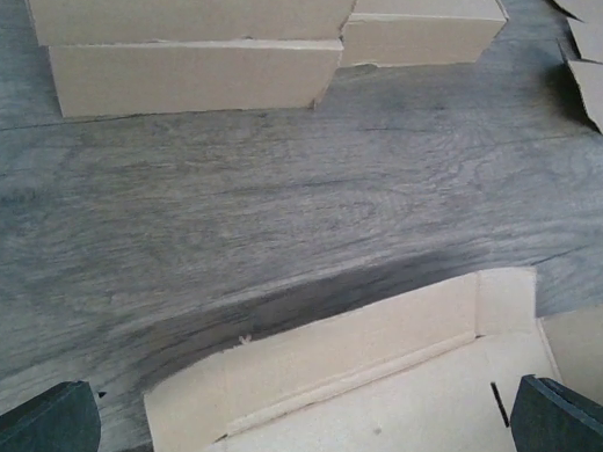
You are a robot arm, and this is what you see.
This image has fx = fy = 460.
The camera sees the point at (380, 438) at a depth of 259 mm.
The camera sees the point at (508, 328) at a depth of 300 mm.
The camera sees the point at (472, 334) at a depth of 298 mm.
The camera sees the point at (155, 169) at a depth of 296 mm.
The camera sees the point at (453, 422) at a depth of 277 mm.
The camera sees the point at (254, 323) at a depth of 272 mm.
